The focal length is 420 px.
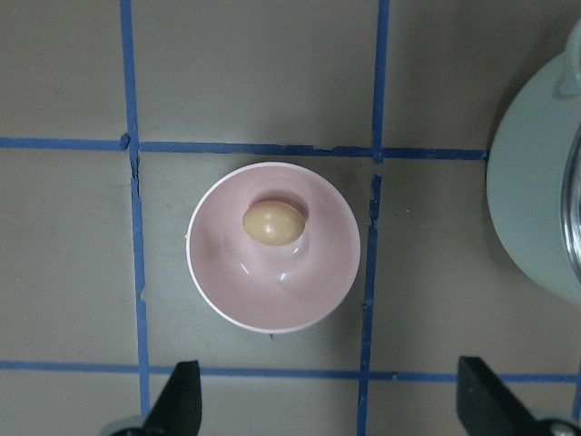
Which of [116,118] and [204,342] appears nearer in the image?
[116,118]

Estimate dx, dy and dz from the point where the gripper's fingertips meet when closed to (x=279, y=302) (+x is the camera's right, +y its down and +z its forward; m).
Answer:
(-0.026, 0.023, 0.240)

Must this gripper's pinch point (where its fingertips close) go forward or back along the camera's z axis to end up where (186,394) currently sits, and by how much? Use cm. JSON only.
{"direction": "back", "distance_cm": 3.2}

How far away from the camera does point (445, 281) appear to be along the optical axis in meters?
0.43

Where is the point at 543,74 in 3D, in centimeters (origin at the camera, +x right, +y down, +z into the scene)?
(21.1, -12.2, 35.5)

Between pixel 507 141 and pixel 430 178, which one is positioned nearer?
pixel 507 141

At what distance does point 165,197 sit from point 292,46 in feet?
0.62

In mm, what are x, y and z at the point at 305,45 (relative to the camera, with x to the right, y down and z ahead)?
(10, -159, 391)

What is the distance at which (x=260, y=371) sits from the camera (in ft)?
1.49

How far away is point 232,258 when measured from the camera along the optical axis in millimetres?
415

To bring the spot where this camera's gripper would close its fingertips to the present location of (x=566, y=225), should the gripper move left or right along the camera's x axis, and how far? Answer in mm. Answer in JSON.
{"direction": "right", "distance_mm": 179}

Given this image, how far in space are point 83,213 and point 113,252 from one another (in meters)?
0.05

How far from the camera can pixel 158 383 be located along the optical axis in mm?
458

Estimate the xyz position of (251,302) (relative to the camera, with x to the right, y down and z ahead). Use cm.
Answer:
(-4.1, 8.0, 39.3)

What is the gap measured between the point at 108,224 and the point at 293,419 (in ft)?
0.95

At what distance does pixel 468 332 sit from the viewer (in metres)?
0.45

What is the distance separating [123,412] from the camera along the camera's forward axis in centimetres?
46.4

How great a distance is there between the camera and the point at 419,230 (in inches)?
16.73

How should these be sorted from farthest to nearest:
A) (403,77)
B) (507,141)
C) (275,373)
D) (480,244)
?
(275,373)
(480,244)
(403,77)
(507,141)

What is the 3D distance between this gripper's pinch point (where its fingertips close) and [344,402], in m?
0.34

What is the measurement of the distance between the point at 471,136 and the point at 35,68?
42.0 centimetres

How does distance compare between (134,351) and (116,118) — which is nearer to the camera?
(116,118)

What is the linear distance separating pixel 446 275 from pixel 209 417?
0.30m

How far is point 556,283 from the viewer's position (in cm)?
34.3

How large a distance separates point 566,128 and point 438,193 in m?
0.14

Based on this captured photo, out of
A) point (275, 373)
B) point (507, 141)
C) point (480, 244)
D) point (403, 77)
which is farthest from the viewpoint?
point (275, 373)

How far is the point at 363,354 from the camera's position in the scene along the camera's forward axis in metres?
0.45
